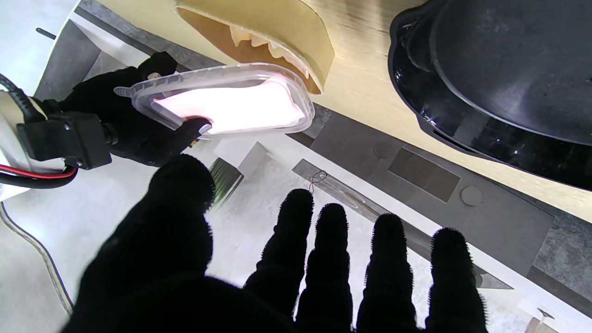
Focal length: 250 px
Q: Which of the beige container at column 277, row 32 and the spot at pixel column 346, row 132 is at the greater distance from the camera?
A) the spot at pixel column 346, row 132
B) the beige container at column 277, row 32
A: A
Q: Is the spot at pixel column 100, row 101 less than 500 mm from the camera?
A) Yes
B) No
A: A
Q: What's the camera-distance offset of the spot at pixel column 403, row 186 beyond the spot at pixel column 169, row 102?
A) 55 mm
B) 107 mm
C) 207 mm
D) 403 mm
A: C
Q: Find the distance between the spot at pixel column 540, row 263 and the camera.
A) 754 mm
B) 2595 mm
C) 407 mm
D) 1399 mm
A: C
